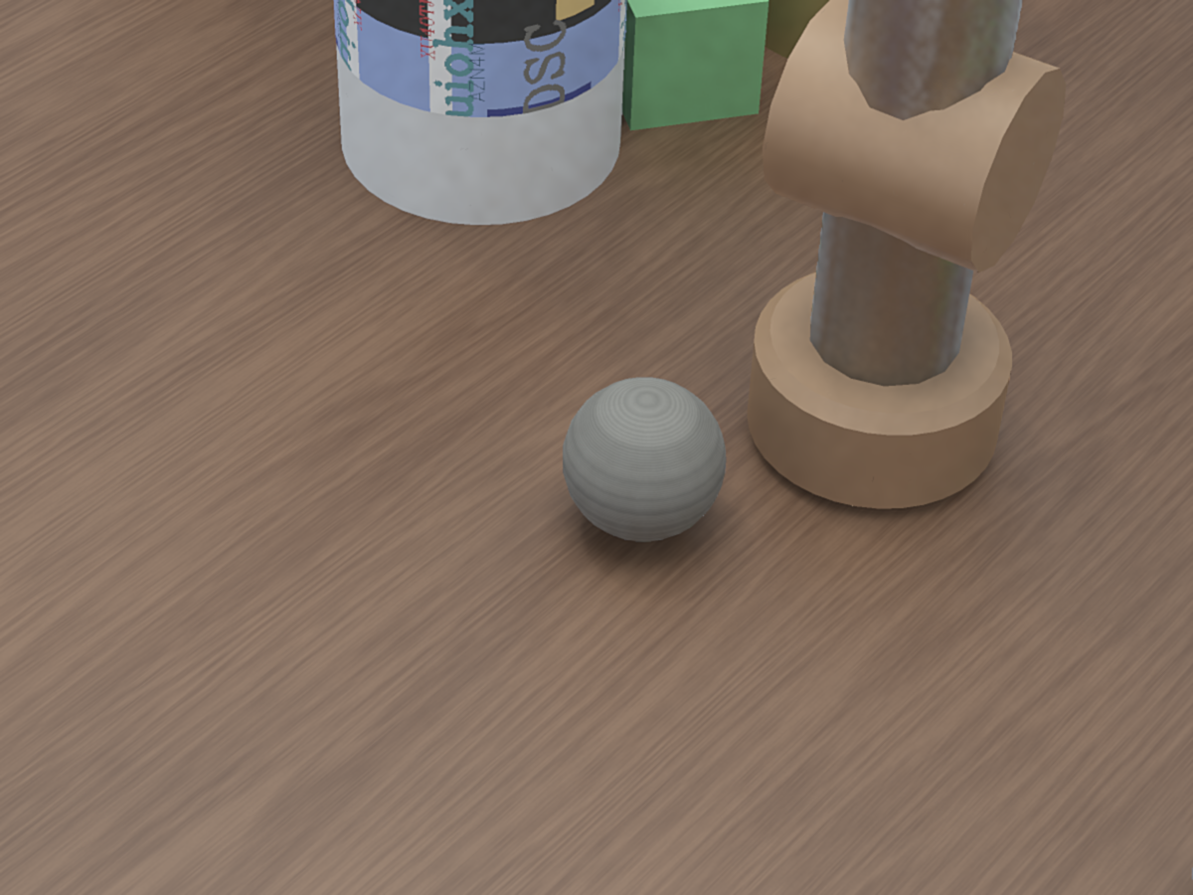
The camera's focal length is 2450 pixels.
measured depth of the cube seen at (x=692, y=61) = 766 millimeters.
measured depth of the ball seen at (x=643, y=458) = 618 millimeters.
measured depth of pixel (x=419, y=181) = 735 millimeters.
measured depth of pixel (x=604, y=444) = 621 millimeters.
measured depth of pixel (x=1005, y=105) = 579 millimeters.
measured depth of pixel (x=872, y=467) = 644 millimeters.
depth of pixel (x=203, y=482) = 659 millimeters.
